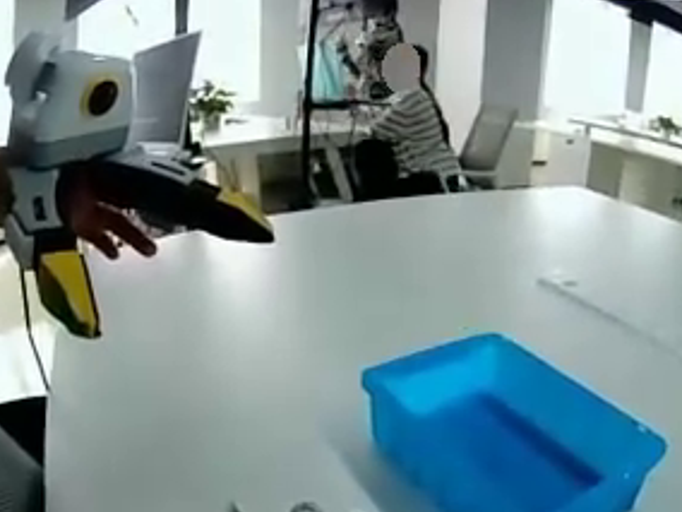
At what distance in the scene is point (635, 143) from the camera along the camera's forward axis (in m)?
3.042

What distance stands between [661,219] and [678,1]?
5.442 metres

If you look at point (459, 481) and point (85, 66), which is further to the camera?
point (85, 66)

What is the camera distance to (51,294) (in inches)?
9.90

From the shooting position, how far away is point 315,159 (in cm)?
256.0

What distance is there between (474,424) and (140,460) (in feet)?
0.811

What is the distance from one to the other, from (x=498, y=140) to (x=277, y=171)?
138.1cm

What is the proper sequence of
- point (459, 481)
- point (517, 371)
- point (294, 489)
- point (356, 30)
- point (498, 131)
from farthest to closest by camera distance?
point (498, 131) → point (356, 30) → point (517, 371) → point (294, 489) → point (459, 481)

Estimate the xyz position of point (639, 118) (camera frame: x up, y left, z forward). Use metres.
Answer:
(1.680, -3.096, 4.732)

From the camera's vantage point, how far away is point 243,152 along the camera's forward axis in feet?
7.754

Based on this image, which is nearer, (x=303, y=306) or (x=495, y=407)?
(x=495, y=407)

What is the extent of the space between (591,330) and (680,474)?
0.736 feet

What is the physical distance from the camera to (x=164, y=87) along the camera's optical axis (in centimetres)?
94.1

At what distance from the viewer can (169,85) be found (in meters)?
0.933

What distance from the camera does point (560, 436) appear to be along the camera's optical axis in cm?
30.8

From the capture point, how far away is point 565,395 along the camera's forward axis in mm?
306

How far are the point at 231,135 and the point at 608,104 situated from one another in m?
4.185

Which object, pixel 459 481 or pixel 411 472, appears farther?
pixel 411 472

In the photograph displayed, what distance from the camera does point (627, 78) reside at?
486.6 centimetres

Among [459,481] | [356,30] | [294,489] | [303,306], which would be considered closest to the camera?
[459,481]

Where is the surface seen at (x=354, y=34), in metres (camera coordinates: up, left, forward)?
(0.932, -0.015, 1.992)

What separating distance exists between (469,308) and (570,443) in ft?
0.794

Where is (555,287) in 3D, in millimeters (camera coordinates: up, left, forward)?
(-32, -263, 587)
